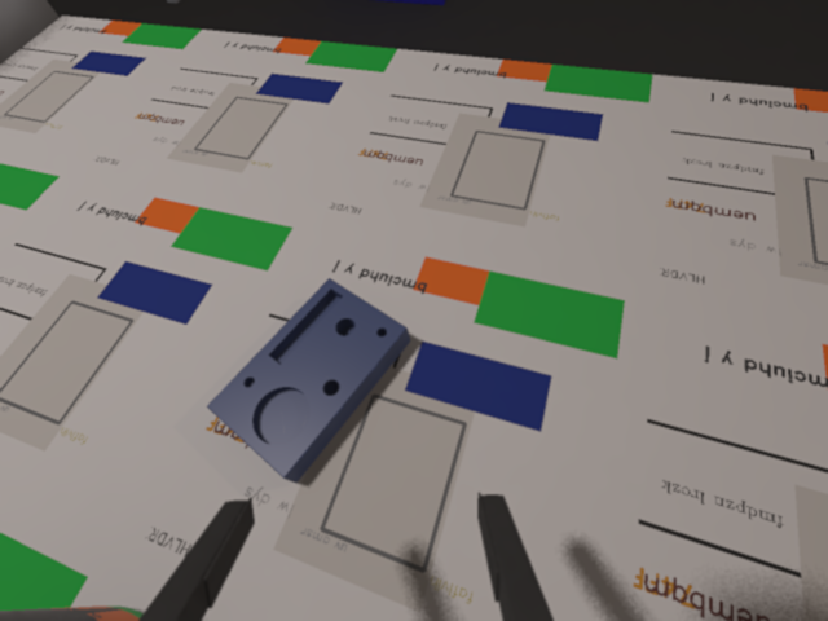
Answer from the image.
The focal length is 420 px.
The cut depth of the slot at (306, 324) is 7 mm.
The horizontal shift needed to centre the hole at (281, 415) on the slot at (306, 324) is 51 mm.
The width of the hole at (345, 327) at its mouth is 11 mm.
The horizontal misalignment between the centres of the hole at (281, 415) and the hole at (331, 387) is 28 mm.
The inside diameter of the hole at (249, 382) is 6 mm.
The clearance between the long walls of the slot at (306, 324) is 10 mm.
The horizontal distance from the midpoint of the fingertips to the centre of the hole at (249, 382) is 104 mm.
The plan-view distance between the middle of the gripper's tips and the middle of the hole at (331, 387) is 71 mm.
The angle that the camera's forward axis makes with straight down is 29 deg.
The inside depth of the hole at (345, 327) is 11 mm.
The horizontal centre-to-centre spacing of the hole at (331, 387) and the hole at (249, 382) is 45 mm.
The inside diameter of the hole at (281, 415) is 30 mm.
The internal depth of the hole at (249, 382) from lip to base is 5 mm.
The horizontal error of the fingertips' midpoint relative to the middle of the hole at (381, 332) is 93 mm.
